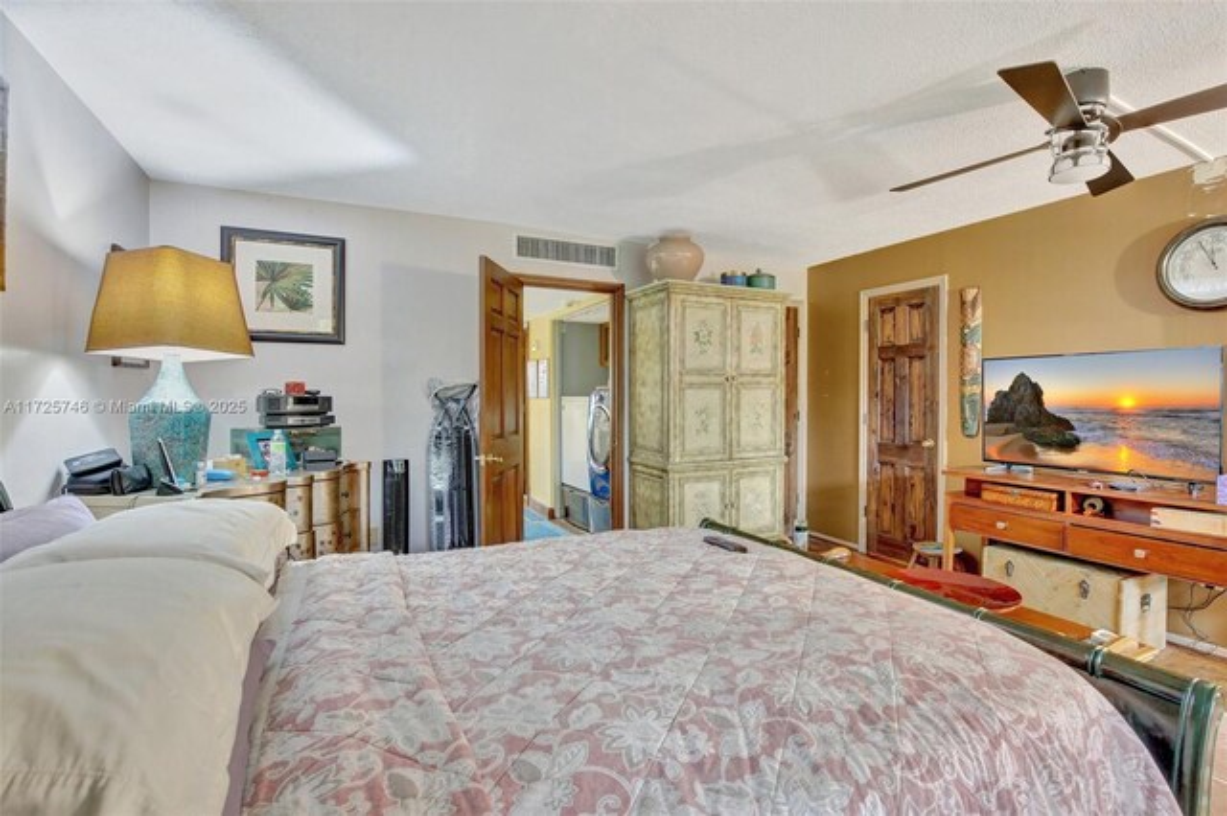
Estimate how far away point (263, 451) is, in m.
2.869
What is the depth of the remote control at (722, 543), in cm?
199.3
